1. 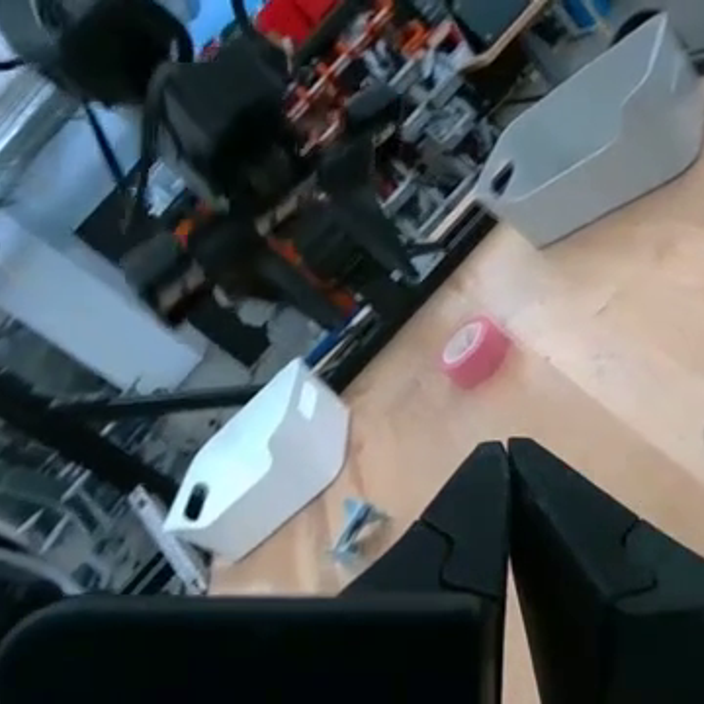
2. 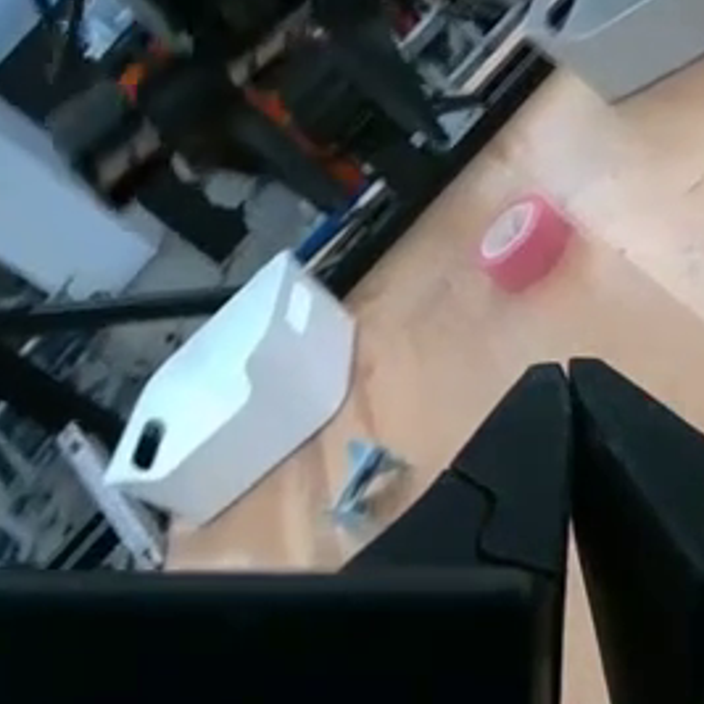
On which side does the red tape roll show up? right
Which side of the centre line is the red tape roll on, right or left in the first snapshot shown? right
